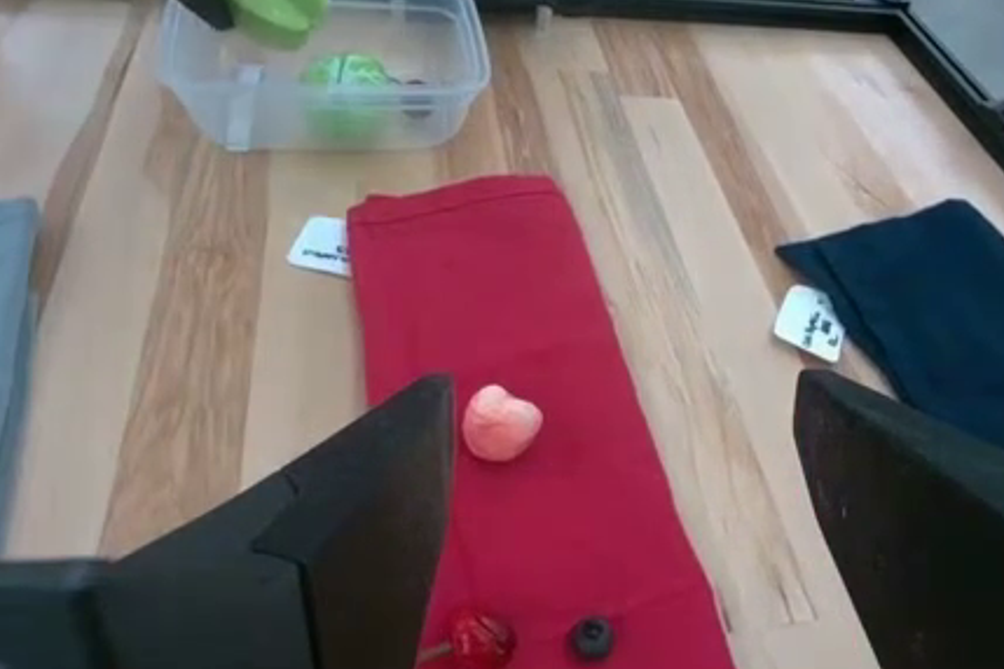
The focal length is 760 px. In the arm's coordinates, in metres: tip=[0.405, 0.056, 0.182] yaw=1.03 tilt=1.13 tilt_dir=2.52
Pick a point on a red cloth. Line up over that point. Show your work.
Red cloth: pixel (476, 286)
Going straight down, the gripper lands: below the picture
Offset right in the picture ≈ -0.017 m
Offset up in the picture ≈ 0.187 m
Picture right, in the arm's axes = (cos(yaw), sin(yaw)) = (cos(1.03), sin(1.03)) = (0.515, 0.857)
Picture up, in the arm's axes = (-sin(yaw), cos(yaw)) = (-0.857, 0.515)
Move = offset right * picture right + offset up * picture up = -0.017 * (0.515, 0.857) + 0.187 * (-0.857, 0.515) = (-0.169, 0.082) m
Target = tip + move = (0.405, 0.056) + (-0.169, 0.082) = (0.236, 0.138) m
Distance to move = sqrt((-0.169)^2 + 0.082^2) = 0.188 m
Lined up to begin with (within 0.02 m)? 0.188 >= 0.02, so no
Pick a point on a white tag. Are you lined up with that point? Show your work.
White tag: pixel (810, 326)
Going straight down, the gripper lands: below the picture
Offset right in the picture ≈ 0.160 m
Offset up in the picture ≈ 0.194 m
Picture right, in the arm's axes = (cos(yaw), sin(yaw)) = (cos(1.03), sin(1.03)) = (0.515, 0.857)
Picture up, in the arm's axes = (-sin(yaw), cos(yaw)) = (-0.857, 0.515)
Move = offset right * picture right + offset up * picture up = 0.160 * (0.515, 0.857) + 0.194 * (-0.857, 0.515) = (-0.084, 0.237) m
Target = tip + move = (0.405, 0.056) + (-0.084, 0.237) = (0.321, 0.293) m
Distance to move = sqrt((-0.084)^2 + 0.237^2) = 0.251 m
Lined up (within 0.02 m)? 0.251 >= 0.02, so no
